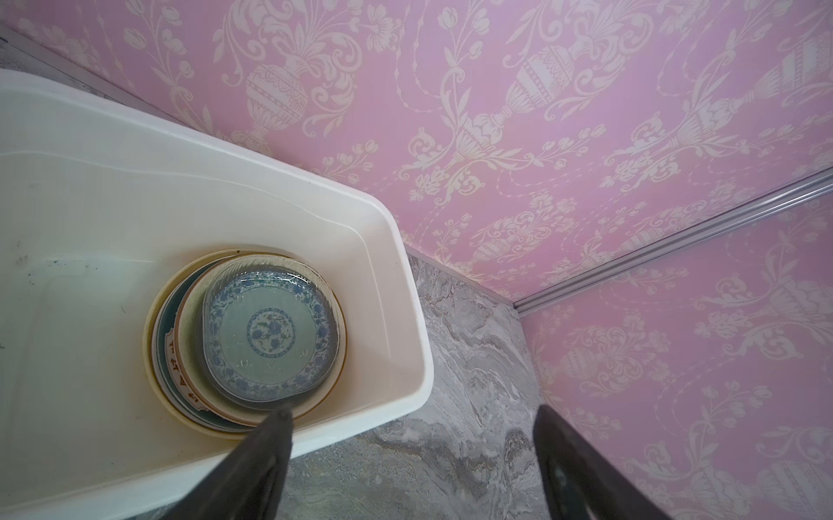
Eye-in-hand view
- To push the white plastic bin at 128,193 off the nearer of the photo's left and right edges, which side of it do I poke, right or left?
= right
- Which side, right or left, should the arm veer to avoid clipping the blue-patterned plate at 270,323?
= right
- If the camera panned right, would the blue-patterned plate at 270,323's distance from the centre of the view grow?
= yes
